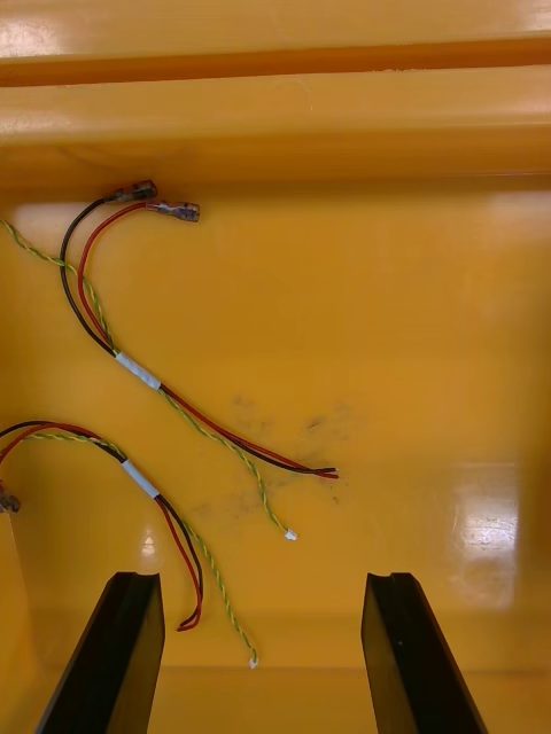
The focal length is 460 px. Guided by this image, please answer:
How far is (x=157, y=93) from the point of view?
0.12 metres

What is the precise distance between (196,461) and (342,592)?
0.11 meters

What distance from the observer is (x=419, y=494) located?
8.86 inches

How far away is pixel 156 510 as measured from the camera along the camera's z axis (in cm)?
23.2

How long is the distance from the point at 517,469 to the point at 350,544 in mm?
90

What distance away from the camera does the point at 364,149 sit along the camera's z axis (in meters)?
0.14

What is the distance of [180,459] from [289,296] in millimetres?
96

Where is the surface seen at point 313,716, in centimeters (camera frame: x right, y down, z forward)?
(2.6, 18.6, 23.8)

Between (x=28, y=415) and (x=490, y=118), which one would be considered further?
(x=28, y=415)

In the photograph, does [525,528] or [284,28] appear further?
[525,528]

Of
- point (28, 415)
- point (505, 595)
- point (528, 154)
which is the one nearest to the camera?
point (528, 154)

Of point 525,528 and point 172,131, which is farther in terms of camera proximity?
point 525,528

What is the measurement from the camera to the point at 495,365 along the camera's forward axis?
0.676 feet

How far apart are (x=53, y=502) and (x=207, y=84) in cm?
20.7

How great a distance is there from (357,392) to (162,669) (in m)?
0.20

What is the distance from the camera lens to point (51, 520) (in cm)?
23.6

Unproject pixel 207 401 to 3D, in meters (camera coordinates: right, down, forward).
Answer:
(-0.028, 0.017, 0.215)

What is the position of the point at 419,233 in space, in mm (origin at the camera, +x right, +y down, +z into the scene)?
(65, -57, 192)

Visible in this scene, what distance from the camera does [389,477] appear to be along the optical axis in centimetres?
22.3

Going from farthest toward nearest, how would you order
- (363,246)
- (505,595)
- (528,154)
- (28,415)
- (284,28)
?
(505,595), (28,415), (363,246), (528,154), (284,28)

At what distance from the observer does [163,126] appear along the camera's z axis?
0.12 metres

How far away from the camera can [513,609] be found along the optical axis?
24.3 centimetres

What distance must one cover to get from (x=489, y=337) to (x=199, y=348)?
0.13 meters
